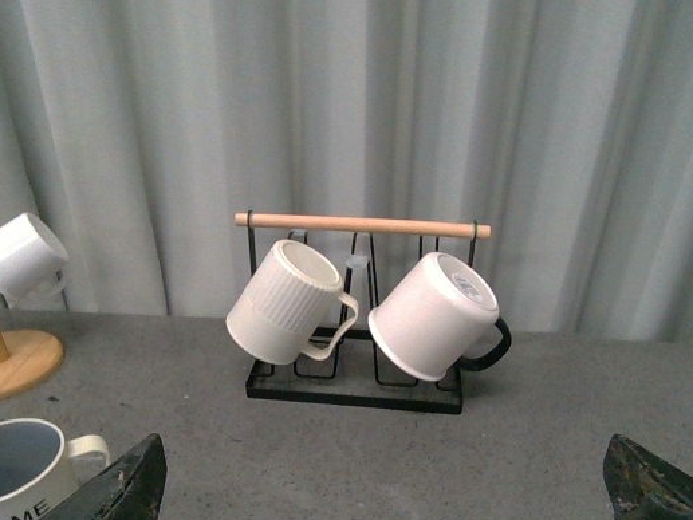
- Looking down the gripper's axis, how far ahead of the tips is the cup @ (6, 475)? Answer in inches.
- 8 inches
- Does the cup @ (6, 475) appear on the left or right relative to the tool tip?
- left
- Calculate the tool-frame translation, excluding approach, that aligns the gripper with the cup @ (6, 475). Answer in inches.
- 10 inches left, 9 inches down
